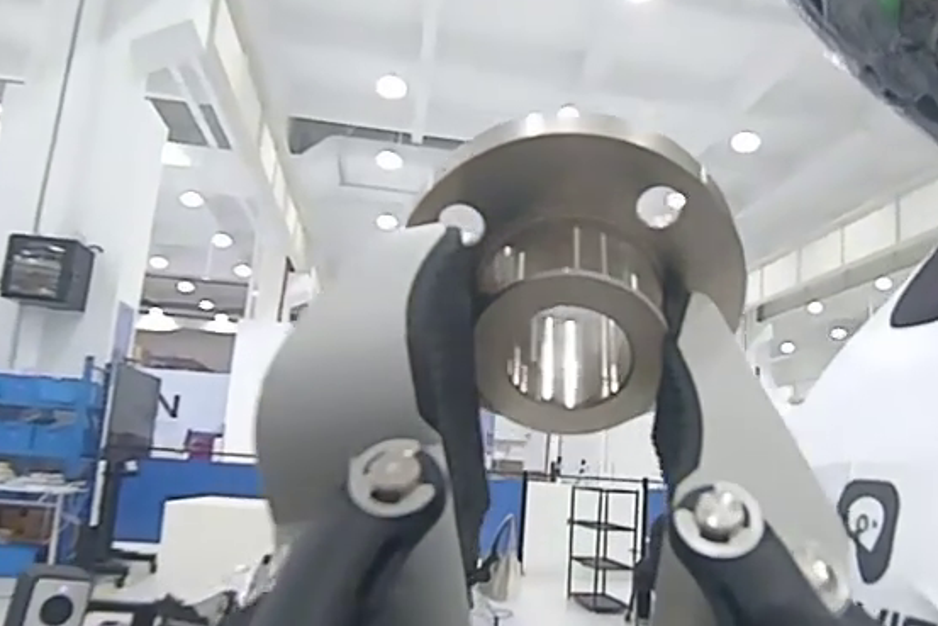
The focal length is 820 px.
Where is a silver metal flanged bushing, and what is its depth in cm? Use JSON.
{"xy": [601, 216], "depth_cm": 12.1}
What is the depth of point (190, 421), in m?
6.765
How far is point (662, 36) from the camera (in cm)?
570.5
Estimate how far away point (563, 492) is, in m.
7.128
